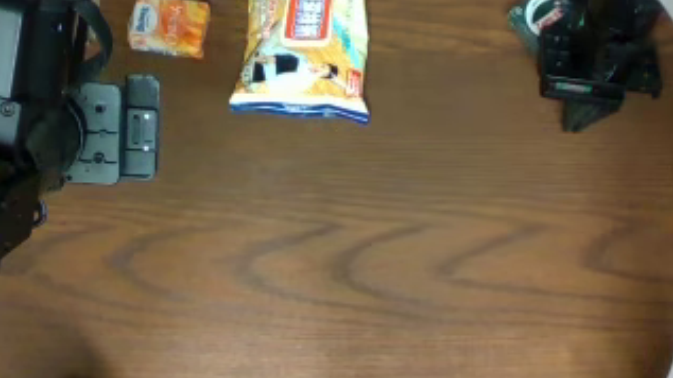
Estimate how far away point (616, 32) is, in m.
0.79
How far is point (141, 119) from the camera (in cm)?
61.3
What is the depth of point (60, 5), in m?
0.48
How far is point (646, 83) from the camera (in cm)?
83.5
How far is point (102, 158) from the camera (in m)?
0.60
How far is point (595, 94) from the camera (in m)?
0.84
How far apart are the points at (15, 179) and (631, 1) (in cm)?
51.6
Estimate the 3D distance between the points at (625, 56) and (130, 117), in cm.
42.8
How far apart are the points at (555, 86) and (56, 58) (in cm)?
48.7
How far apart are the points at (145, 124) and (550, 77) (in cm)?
38.3
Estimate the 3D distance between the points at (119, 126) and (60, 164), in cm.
6.0
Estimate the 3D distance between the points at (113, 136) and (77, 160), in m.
0.03
